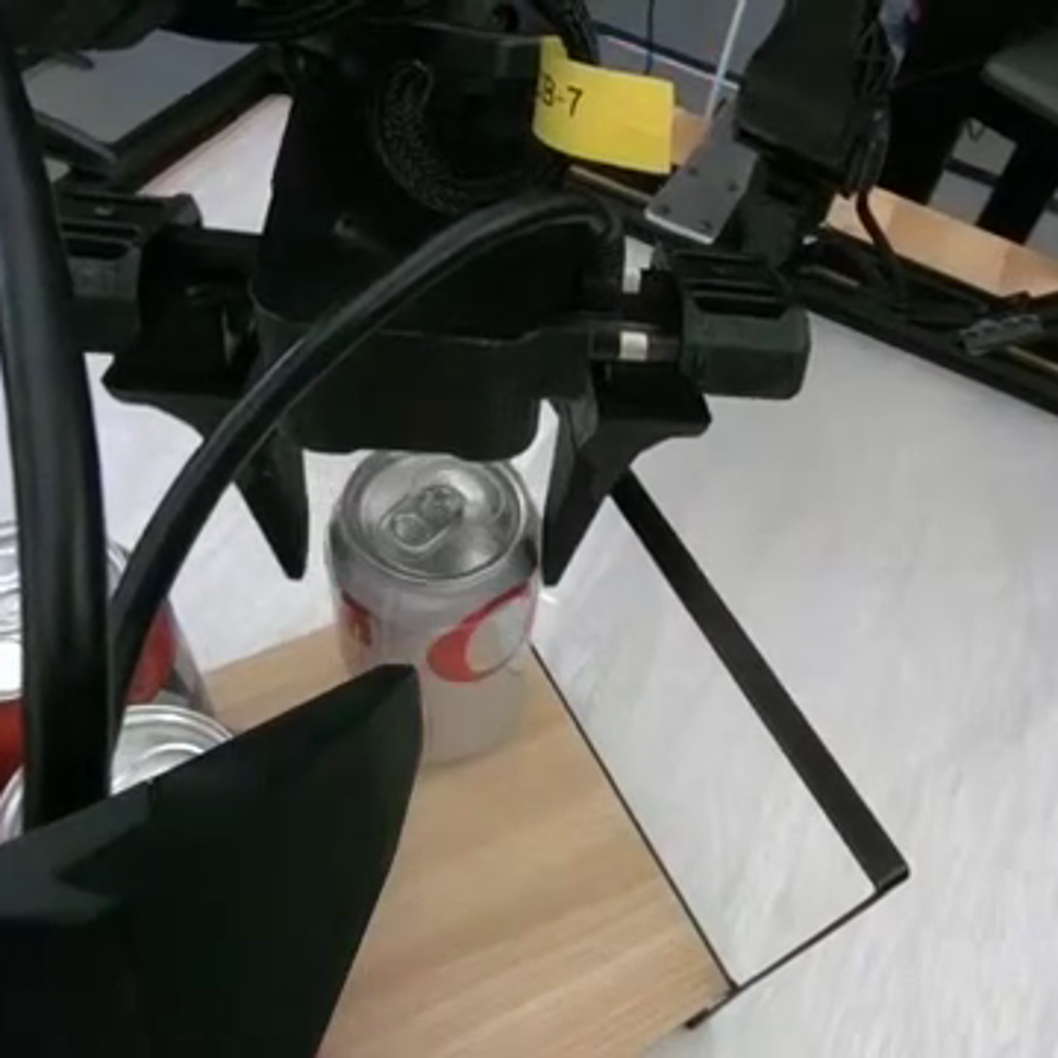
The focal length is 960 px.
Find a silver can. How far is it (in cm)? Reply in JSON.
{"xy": [436, 512], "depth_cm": 27.8}
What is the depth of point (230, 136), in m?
0.608
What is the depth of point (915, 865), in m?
0.417
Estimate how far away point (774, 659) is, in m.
0.465
